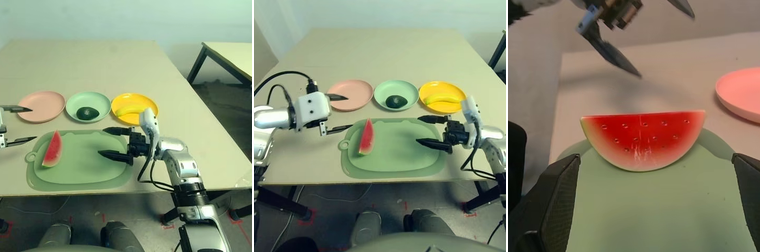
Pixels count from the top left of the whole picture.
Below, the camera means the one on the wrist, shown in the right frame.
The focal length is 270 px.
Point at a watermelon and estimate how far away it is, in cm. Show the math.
Pixel: (644, 138)
Edges: (591, 144), (696, 139)
Size in the image = √((696 − 591)² + (144 − 139)²) = 105 px
Actual size ≈ 11.8 cm
Depth = focal length × actual size / size in the image = 270 × 11.8 / 105 = 30.3 cm
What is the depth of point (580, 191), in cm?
28.2
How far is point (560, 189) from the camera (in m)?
0.10
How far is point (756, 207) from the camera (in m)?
0.11
